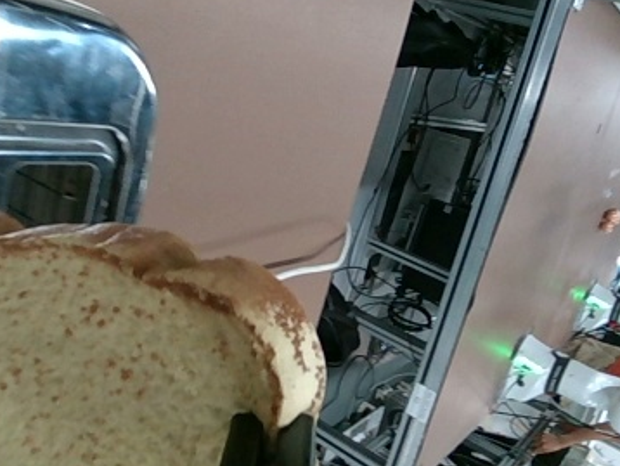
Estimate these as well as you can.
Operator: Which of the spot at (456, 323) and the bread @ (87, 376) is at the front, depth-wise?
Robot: bread @ (87, 376)
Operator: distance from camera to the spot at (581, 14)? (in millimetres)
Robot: 1188
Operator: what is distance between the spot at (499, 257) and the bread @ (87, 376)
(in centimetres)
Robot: 123.3
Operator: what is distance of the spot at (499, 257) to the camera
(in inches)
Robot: 52.3
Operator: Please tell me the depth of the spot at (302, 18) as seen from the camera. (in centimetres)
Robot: 60.2
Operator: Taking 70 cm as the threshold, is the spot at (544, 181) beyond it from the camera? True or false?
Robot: True.
